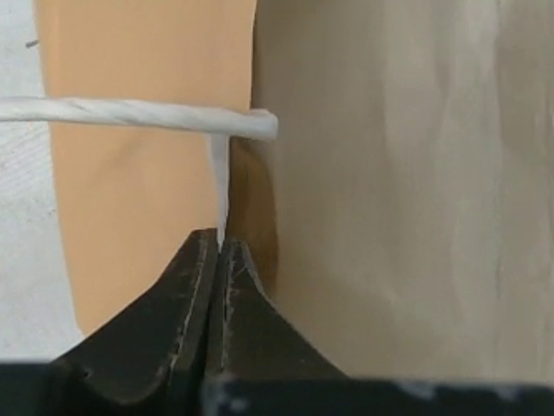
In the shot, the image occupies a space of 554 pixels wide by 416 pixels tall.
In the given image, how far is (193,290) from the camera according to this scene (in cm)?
10.6

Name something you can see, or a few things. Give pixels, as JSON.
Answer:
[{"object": "white string handle", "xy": [47, 115]}]

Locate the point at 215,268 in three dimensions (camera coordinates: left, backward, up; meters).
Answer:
(0.011, -0.119, -0.011)

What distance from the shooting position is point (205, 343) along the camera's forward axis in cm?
8.7

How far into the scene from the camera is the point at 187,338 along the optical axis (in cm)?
8.7

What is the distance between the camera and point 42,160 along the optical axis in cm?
41.6

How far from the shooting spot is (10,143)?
1.353 ft

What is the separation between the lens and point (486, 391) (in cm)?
3.4

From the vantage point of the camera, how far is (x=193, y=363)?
0.079 m

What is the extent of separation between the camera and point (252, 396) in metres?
0.033

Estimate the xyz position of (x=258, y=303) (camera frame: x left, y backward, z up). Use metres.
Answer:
(0.003, -0.101, -0.015)
